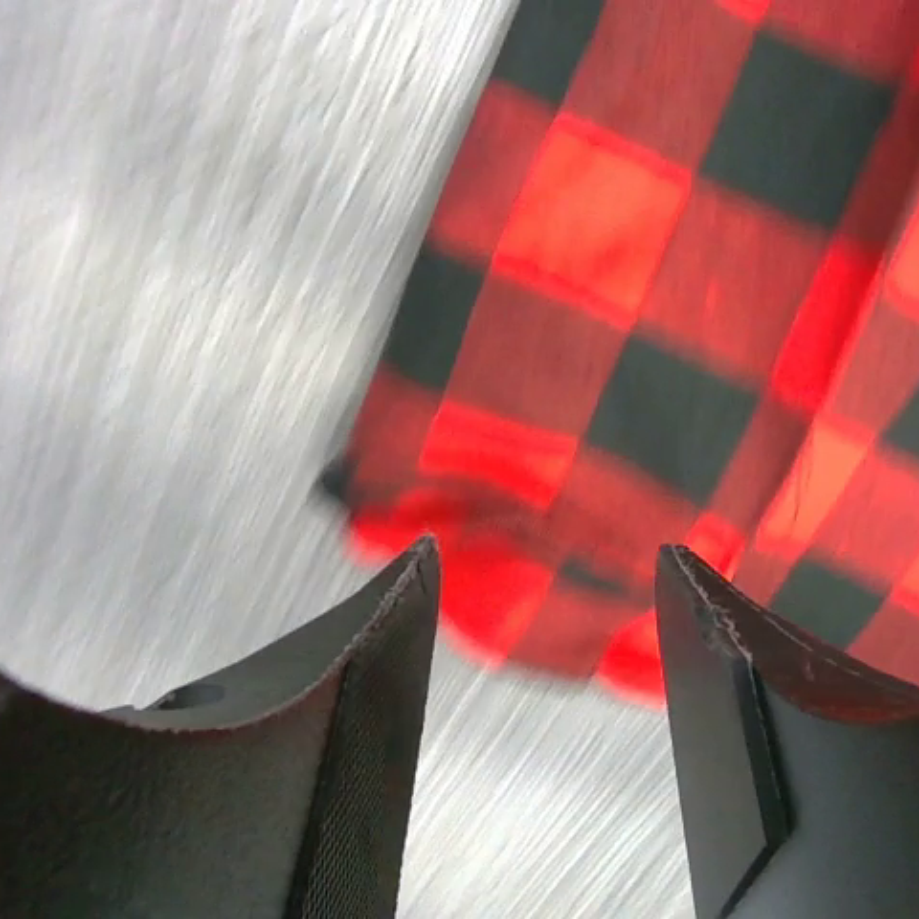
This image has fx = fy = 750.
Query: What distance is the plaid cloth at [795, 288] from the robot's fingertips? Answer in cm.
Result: 11.2
